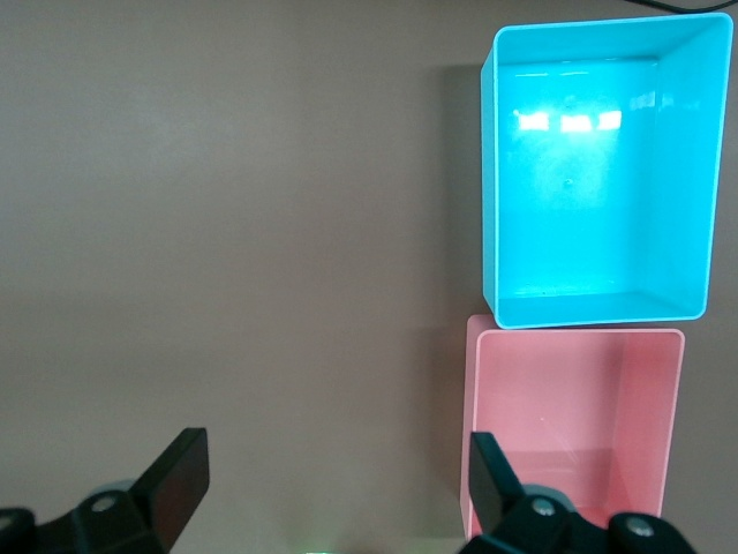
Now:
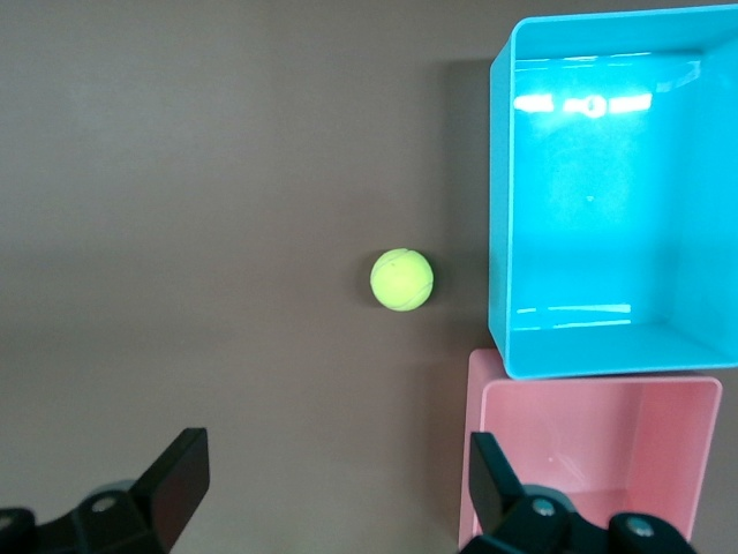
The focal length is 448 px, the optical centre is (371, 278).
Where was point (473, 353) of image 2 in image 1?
[470, 319]
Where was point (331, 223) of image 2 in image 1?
[347, 203]
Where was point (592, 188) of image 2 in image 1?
[570, 173]
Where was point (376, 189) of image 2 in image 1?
[385, 174]
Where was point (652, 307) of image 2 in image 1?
[627, 278]
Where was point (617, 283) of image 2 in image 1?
[595, 256]
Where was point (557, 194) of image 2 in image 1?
[540, 178]
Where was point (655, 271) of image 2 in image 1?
[628, 246]
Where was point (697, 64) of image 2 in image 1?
[654, 69]
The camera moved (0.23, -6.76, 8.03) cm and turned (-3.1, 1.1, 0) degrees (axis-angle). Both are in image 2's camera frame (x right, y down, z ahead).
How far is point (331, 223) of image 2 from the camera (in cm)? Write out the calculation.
Match in image 1: (347, 203)
Lens distortion: small
Without the rotation = (347, 203) rotated by (3.1, -1.1, 0) degrees = (338, 178)
Disparity in y = 178 − 223 = -45 px
Pixels from centre = 178 − 278 = -100 px
Depth = (focal length × move down − pixels from centre × move ahead) ÷ disparity = (448 × (-6.76) − (-100) × 8.03) ÷ (-45) = (-3028.48 − (-803)) ÷ (-45) = -2225.48 ÷ (-45) = 49.5 cm
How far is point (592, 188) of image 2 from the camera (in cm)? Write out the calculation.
Match in image 1: (570, 173)
Lens distortion: small
Without the rotation = (570, 173) rotated by (3.1, -1.1, 0) degrees = (563, 148)
Disparity in y = 148 − 188 = -40 px
Pixels from centre = 148 − 278 = -130 px
Depth = (focal length × move down − pixels from centre × move ahead) ÷ disparity = (448 × (-6.76) − (-130) × 8.03) ÷ (-40) = (-3028.48 − (-1043.9)) ÷ (-40) = -1984.58 ÷ (-40) = 49.6 cm
